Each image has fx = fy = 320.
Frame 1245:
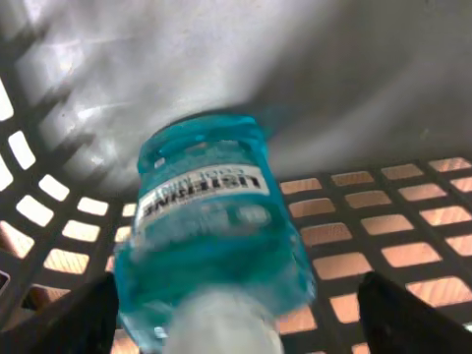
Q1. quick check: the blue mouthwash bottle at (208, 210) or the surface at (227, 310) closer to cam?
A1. I'd say the surface at (227, 310).

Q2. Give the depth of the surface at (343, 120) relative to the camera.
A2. That's 218 mm.

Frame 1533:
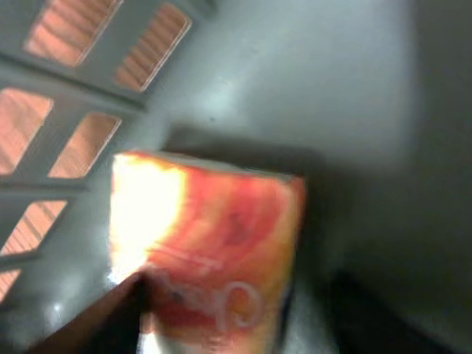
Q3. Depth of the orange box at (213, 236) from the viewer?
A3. 80 mm or so.

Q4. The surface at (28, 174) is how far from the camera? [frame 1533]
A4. Depth: 92 mm.

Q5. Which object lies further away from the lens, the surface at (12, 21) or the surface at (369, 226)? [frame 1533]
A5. Farther: the surface at (369, 226)

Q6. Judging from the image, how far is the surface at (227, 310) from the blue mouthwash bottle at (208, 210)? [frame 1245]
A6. It's about 40 mm.

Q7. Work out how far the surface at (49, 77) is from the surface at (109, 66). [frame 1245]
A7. My estimate is 35 mm.

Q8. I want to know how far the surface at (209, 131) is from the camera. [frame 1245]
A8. Estimated at 181 mm.

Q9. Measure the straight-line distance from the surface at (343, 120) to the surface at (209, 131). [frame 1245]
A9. Around 97 mm.

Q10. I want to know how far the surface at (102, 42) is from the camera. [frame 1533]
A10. It's roughly 78 mm from the lens.

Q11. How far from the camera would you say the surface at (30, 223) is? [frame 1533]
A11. Estimated at 123 mm.

